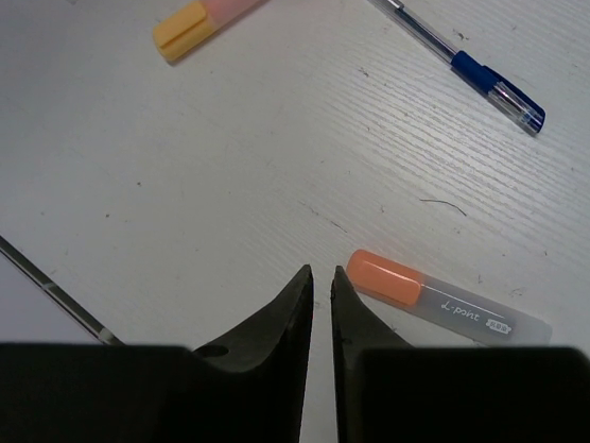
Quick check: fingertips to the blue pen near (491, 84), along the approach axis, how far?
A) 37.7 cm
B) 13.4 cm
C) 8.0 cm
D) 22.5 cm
B)
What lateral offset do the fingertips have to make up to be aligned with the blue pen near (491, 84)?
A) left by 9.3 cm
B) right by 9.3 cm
B)
